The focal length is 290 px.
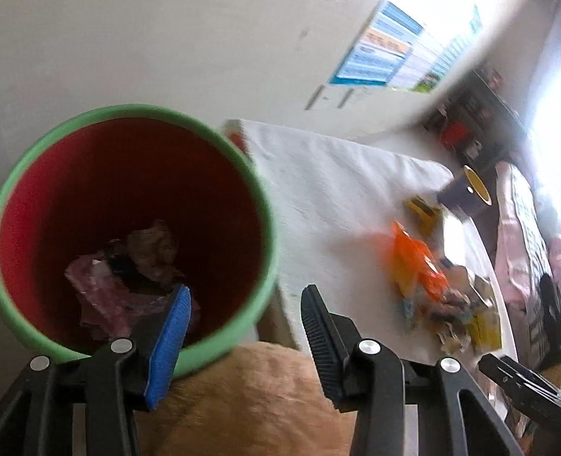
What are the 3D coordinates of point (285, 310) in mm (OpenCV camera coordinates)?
(5, 69, 233)

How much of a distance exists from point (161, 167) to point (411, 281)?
300 mm

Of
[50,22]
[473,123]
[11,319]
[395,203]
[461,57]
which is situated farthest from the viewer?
[473,123]

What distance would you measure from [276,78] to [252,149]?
305mm

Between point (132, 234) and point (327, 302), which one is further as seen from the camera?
point (132, 234)

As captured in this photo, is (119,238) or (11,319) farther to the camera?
(119,238)

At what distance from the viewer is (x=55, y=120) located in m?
0.270

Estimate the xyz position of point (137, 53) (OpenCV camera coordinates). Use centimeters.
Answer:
(-17.9, -22.7, 28.4)

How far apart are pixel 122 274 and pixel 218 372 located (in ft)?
0.841

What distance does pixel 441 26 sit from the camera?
0.740m

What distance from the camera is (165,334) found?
0.082 meters

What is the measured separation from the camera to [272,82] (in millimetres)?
533

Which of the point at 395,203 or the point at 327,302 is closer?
the point at 327,302

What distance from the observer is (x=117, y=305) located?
0.281 meters

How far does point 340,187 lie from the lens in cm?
36.0

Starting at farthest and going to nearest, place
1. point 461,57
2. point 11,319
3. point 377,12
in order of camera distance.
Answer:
1. point 461,57
2. point 377,12
3. point 11,319

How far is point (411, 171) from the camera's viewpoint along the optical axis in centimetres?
49.2

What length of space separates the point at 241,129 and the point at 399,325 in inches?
11.55

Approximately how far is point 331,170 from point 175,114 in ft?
0.691

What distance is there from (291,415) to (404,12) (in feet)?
2.837

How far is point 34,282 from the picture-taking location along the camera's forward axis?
0.191 metres

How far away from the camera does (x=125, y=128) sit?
0.238 metres

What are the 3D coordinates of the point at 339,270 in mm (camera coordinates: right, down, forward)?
(61, 44, 287)
